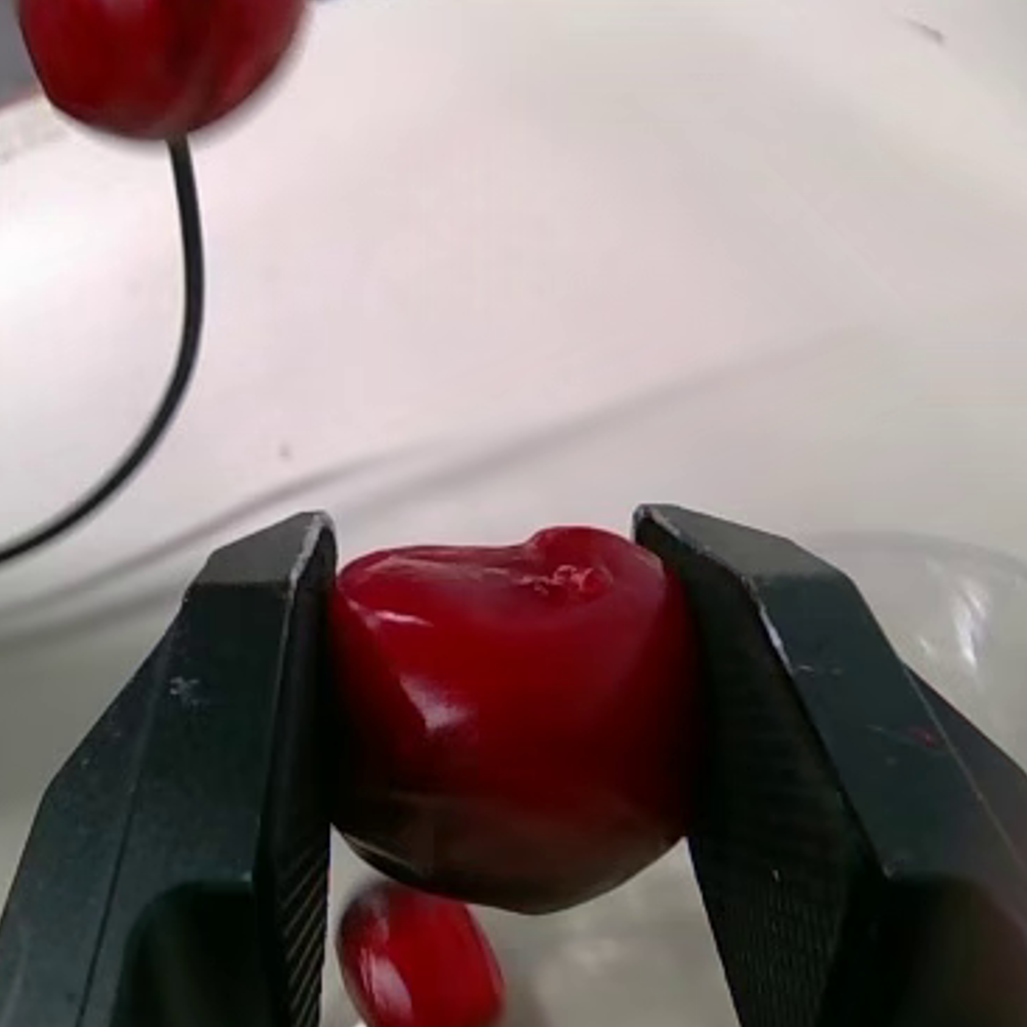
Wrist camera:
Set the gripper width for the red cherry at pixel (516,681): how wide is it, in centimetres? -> 2.6 centimetres
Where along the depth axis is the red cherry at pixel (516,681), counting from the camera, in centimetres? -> 7.5 centimetres
